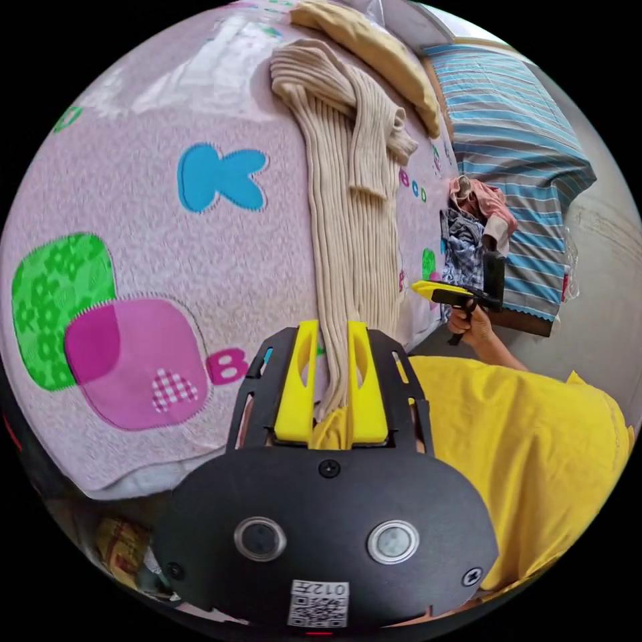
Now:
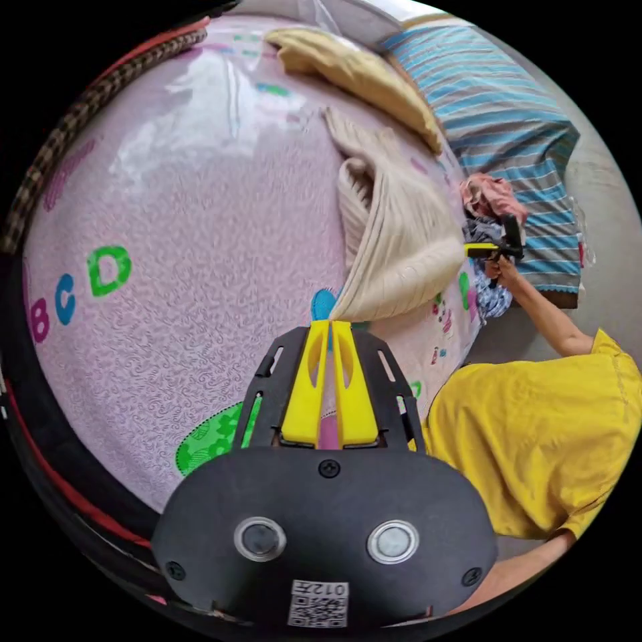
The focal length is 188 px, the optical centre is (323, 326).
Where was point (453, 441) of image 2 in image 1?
hidden
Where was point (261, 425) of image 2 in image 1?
on the gripper
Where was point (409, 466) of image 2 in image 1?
on the gripper
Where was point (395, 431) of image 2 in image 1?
on the gripper
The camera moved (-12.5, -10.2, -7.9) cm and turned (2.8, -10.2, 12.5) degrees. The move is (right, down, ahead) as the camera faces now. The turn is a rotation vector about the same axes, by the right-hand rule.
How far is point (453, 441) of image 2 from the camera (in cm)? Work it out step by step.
Match in image 1: hidden, so can't triangulate
Depth ≈ 27.6 cm
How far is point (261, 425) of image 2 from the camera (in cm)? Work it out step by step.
Match in image 1: it moves with the camera, so can't triangulate
Depth ≈ 6.3 cm
